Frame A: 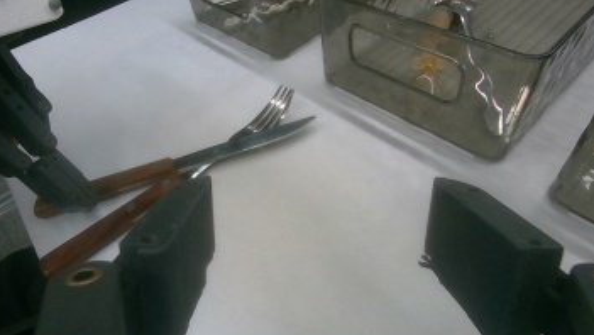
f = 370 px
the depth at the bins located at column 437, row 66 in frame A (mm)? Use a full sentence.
Relative to the camera, the bins located at column 437, row 66 in frame A sits at a depth of 227 mm.
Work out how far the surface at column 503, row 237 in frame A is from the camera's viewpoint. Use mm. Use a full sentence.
The surface at column 503, row 237 in frame A appears at a camera distance of 72 mm.
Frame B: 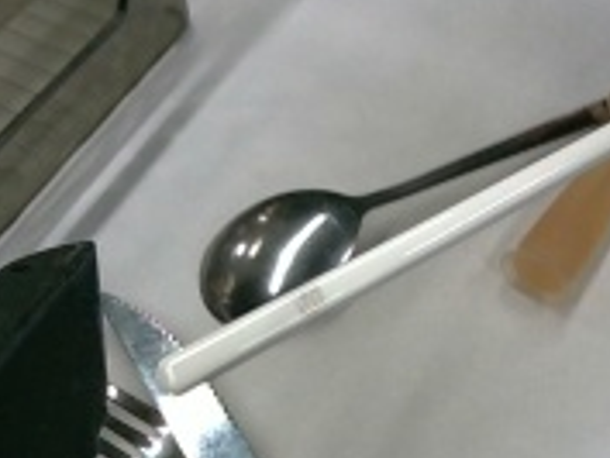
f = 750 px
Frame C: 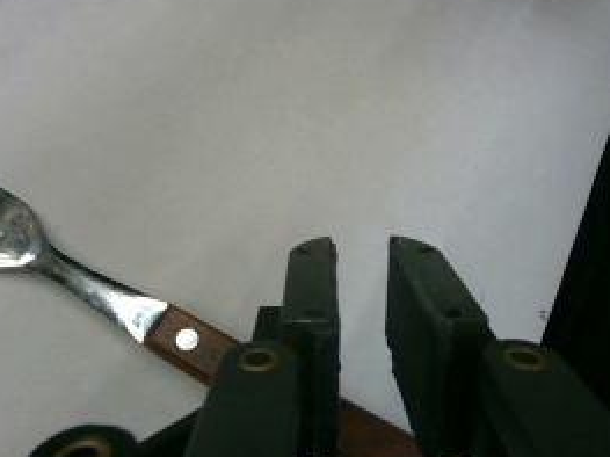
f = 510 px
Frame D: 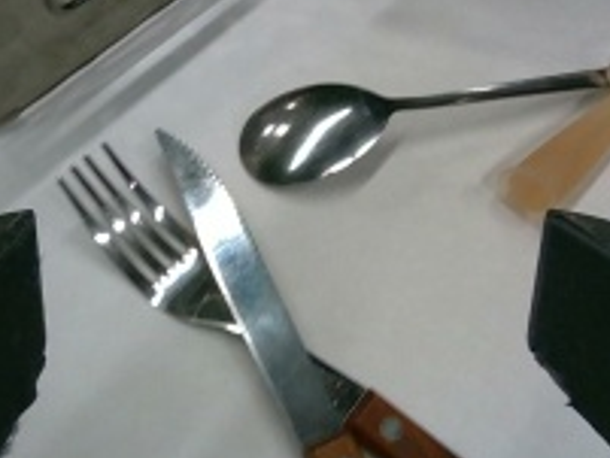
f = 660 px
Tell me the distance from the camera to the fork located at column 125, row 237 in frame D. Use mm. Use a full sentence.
Along the camera's viewing axis, the fork located at column 125, row 237 in frame D is 196 mm out.
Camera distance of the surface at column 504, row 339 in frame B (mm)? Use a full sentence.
The depth of the surface at column 504, row 339 in frame B is 208 mm.
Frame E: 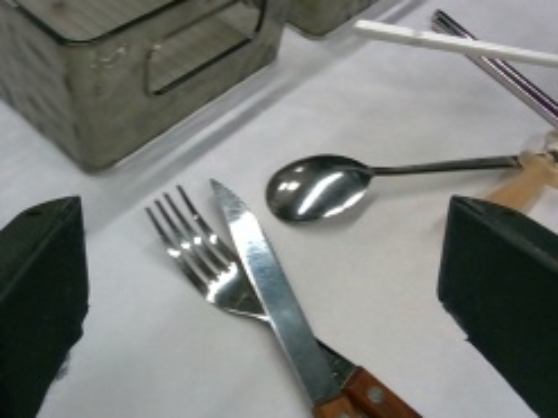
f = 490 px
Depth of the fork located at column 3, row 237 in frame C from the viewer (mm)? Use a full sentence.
The fork located at column 3, row 237 in frame C has a depth from the camera of 147 mm.
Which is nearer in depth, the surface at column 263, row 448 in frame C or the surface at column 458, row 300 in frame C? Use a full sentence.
Of the two, the surface at column 263, row 448 in frame C and the surface at column 458, row 300 in frame C, the one nearest the camera is the surface at column 263, row 448 in frame C.
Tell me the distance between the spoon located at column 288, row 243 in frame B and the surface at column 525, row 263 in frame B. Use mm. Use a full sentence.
The spoon located at column 288, row 243 in frame B and the surface at column 525, row 263 in frame B are 68 mm apart.
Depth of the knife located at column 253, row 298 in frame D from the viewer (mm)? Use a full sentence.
The camera's distance to the knife located at column 253, row 298 in frame D comes out to 190 mm.
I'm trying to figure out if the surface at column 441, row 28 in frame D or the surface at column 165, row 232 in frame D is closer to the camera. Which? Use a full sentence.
Of the two, the surface at column 441, row 28 in frame D and the surface at column 165, row 232 in frame D, the one nearest the camera is the surface at column 165, row 232 in frame D.
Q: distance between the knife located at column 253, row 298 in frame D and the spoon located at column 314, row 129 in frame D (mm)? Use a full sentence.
The real-world distance between the knife located at column 253, row 298 in frame D and the spoon located at column 314, row 129 in frame D is approximately 65 mm.
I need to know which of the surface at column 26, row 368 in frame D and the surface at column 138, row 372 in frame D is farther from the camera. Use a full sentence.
Of the surface at column 26, row 368 in frame D and the surface at column 138, row 372 in frame D, the one sitting further away is the surface at column 138, row 372 in frame D.
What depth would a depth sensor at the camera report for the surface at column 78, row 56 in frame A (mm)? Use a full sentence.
The surface at column 78, row 56 in frame A is at a depth of 397 mm.
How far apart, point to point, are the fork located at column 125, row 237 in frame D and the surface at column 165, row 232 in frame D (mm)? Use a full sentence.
The direct distance between the fork located at column 125, row 237 in frame D and the surface at column 165, row 232 in frame D works out to 12 mm.
